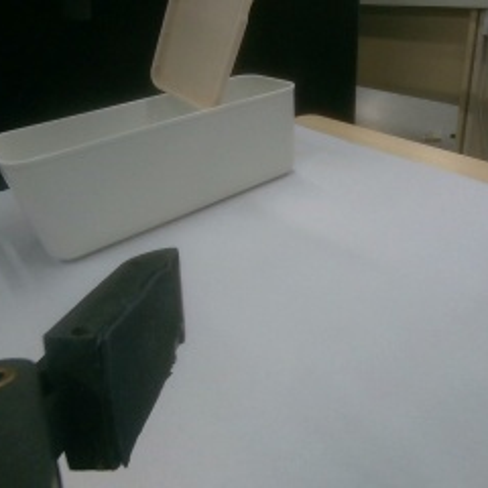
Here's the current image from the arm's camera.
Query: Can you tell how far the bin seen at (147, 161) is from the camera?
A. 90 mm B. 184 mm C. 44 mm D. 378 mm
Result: D. 378 mm
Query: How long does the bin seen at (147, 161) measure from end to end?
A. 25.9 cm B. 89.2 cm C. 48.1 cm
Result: A. 25.9 cm
